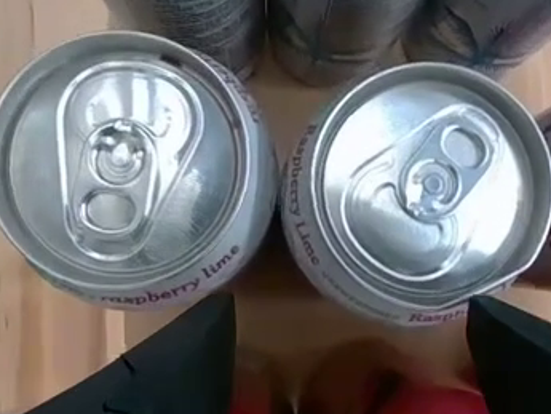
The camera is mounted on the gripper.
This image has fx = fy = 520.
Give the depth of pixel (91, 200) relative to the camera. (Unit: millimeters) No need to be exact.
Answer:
approx. 111 mm
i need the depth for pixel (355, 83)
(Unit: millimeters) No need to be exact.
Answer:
approx. 115 mm
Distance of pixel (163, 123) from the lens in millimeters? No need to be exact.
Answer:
approx. 114 mm
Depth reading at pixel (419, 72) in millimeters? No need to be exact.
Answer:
approx. 115 mm
